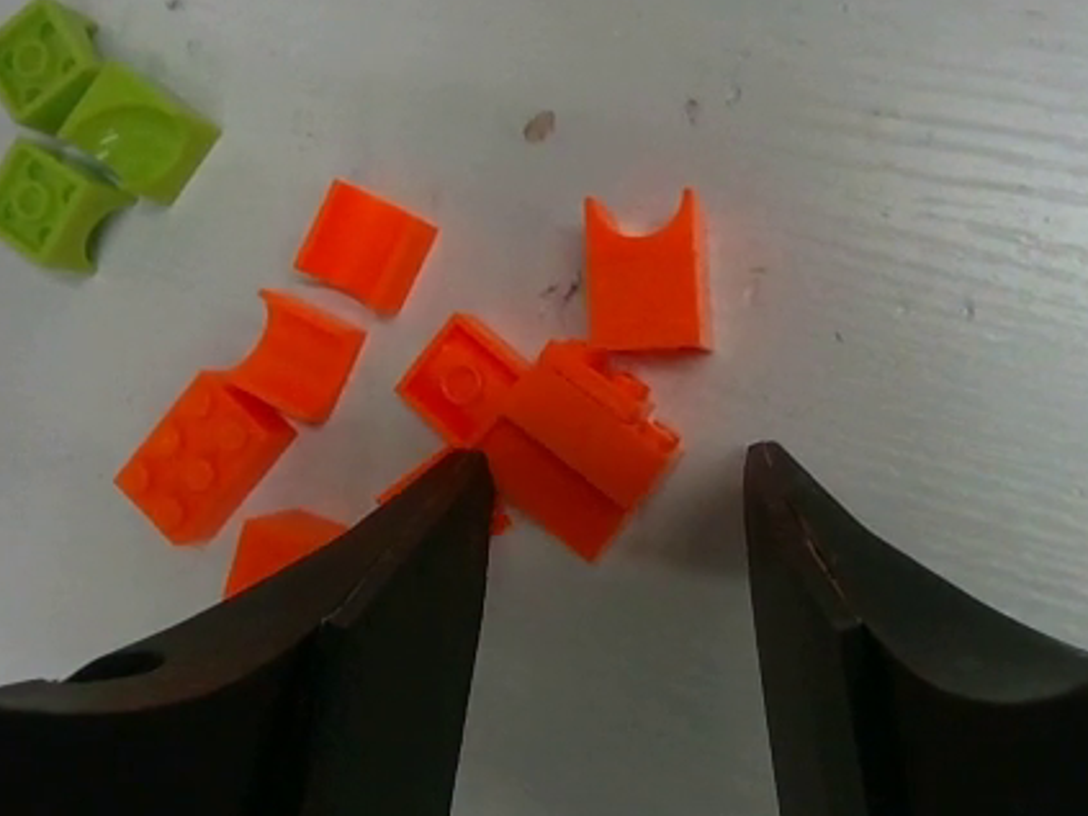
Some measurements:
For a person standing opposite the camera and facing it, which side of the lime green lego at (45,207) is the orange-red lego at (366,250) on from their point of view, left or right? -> left
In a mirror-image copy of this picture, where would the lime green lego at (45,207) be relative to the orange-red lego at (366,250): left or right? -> right
